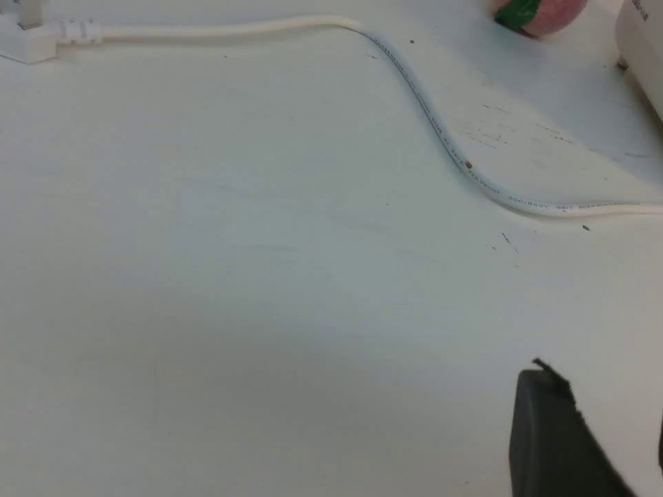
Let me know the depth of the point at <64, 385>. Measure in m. approximately 0.182m
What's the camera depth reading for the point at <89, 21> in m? approximately 0.282m
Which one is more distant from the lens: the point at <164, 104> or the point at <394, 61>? the point at <394, 61>
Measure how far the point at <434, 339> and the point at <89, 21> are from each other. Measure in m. approximately 0.202m
